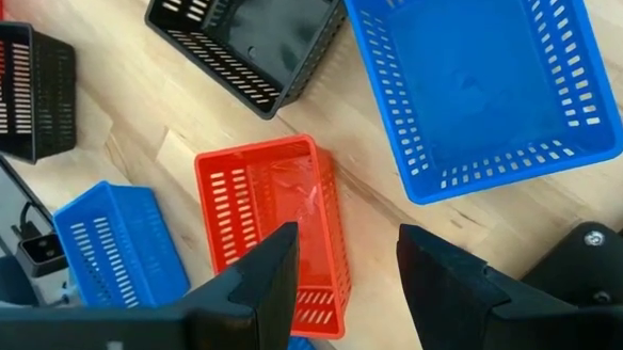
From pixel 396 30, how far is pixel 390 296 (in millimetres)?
220

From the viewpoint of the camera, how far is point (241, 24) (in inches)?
12.84

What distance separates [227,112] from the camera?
347 millimetres

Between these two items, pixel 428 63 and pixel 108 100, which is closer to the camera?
pixel 428 63

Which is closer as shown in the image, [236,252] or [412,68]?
[412,68]

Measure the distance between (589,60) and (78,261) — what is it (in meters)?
0.500

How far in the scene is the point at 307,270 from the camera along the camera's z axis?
0.328m

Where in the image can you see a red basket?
[269,226]

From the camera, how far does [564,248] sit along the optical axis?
21.8 centimetres

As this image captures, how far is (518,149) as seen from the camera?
23.8cm

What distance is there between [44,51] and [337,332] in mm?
438

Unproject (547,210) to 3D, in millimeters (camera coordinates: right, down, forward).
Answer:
(169, 26, 240)

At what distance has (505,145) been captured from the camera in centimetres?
24.4

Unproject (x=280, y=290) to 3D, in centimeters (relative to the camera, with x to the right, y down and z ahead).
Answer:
(-0.7, 2.5, 7.5)

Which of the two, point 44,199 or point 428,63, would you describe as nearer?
point 428,63

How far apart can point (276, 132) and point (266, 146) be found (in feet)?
0.210

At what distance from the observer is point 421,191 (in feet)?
0.736

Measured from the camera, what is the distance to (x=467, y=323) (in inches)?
2.58
